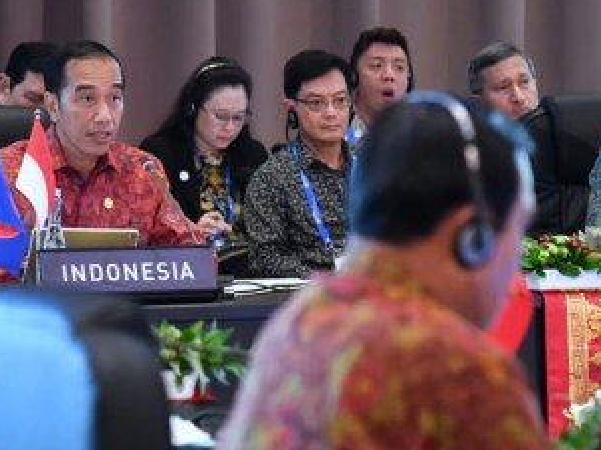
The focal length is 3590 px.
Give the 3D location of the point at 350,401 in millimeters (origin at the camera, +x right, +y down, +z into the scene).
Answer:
(36, 128, 2613)

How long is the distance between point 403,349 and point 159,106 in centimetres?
1022

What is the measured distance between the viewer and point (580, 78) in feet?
46.3

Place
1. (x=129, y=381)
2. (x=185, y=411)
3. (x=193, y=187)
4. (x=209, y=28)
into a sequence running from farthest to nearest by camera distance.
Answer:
(x=209, y=28)
(x=193, y=187)
(x=185, y=411)
(x=129, y=381)

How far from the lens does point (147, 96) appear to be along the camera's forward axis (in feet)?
41.9

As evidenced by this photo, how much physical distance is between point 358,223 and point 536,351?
4626mm

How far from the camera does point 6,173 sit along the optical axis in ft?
27.7

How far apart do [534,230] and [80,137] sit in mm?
1863

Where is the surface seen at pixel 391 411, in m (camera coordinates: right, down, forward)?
(0.07, 0.14, 2.60)

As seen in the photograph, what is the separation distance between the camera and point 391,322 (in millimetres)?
2657

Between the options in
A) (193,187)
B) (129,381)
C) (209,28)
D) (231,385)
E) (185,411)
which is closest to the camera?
(129,381)

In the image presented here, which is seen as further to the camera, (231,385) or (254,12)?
(254,12)

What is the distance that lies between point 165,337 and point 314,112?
185 inches

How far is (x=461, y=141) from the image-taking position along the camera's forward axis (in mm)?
2787

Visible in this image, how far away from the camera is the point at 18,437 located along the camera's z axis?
131 inches

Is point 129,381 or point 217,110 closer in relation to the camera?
point 129,381

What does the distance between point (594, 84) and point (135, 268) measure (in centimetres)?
706

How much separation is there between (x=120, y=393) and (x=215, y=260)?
424 centimetres

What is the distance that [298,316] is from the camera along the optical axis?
9.02 ft

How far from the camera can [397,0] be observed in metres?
13.7

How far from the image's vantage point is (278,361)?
107 inches

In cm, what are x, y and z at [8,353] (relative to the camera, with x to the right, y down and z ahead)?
(-28, 12, 339)

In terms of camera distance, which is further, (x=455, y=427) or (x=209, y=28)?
(x=209, y=28)
